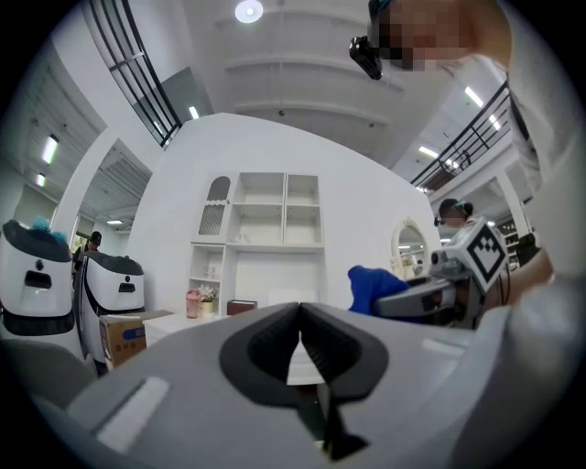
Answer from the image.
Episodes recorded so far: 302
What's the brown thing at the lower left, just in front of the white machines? It's a cardboard box.
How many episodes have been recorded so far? 302 episodes
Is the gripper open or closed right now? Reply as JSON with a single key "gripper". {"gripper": "closed"}
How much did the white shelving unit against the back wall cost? Can't tell from the photo.
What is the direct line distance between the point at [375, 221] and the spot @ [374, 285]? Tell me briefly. roughly 1.396 metres
